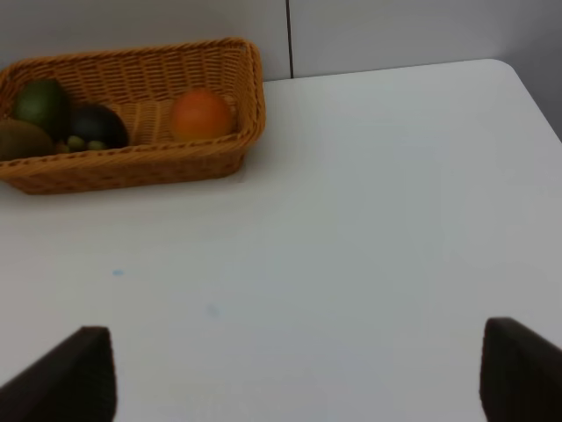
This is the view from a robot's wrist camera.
Of the two, pixel (133, 331) and pixel (491, 30), the one nearest the camera is pixel (133, 331).
The 3D distance between pixel (435, 262) and pixel (173, 147) comes to 0.260 metres.
Relative to the camera, pixel (173, 147) sits at a depth of 0.497 metres.
The segment joining pixel (491, 30) and pixel (200, 361) has a length of 0.519 metres.
In camera coordinates, pixel (435, 262) has a depth of 0.459 metres.
The image puts pixel (370, 354) at a depth of 0.404 metres.
